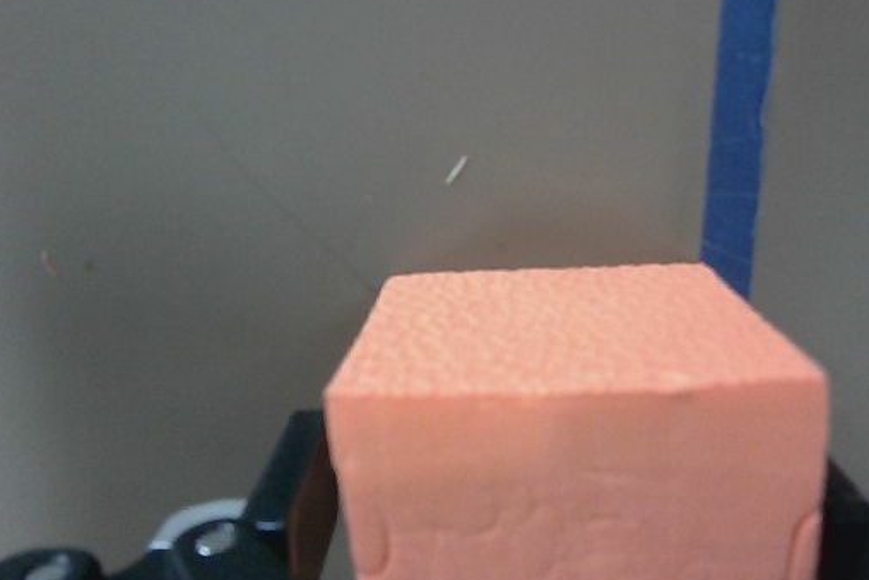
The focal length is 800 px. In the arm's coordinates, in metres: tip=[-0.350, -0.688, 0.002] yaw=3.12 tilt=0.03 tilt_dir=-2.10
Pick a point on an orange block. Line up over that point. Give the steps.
Orange block: pixel (579, 454)
Spot straight below the gripper: (538, 441)
Offset right in the image: about 0.001 m
Offset up in the image: about 0.026 m
Image right, in the arm's axes = (cos(yaw), sin(yaw)) = (cos(3.12), sin(3.12)) = (-1.000, 0.022)
Image up, in the arm's axes = (-sin(yaw), cos(yaw)) = (-0.022, -1.000)
Move = offset right * image right + offset up * image up = 0.001 * (-1.000, 0.022) + 0.026 * (-0.022, -1.000) = (-0.002, -0.026) m
Target = tip + move = (-0.350, -0.688) + (-0.002, -0.026) = (-0.352, -0.714) m
Length of the move = sqrt((-0.002)^2 + (-0.026)^2) = 0.026 m
Lined up to begin with (within 0.02 m)? 0.026 >= 0.02, so no
